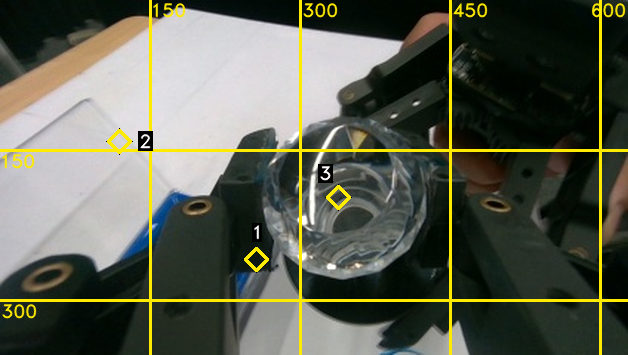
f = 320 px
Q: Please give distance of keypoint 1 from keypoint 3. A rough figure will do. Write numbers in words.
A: one inch
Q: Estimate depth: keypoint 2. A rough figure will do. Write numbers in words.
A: nine inches
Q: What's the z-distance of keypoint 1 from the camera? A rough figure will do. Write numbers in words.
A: three inches
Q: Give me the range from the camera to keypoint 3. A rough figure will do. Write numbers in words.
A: three inches
